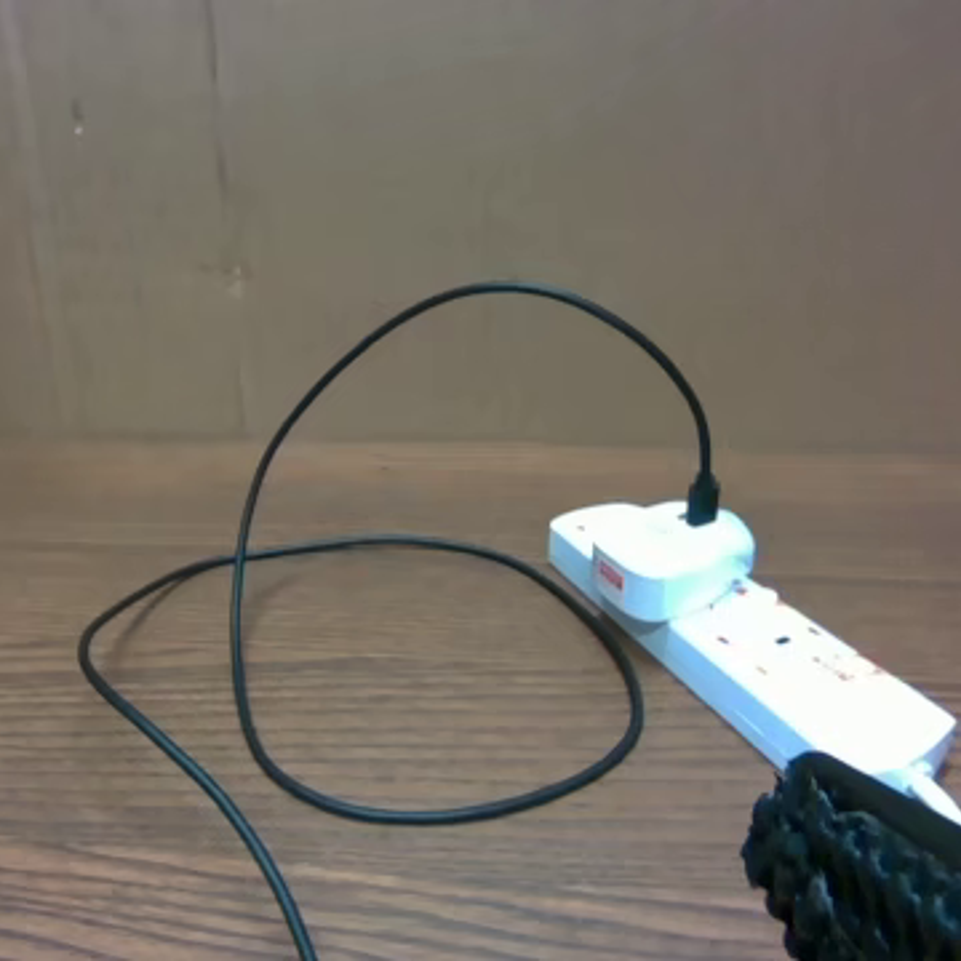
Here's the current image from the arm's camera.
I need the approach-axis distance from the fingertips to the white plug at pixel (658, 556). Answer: 10.3 in.
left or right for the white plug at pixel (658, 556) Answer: Right.
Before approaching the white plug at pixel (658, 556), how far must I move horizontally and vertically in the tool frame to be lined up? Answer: Right by 5.1 in and down by 4.7 in.
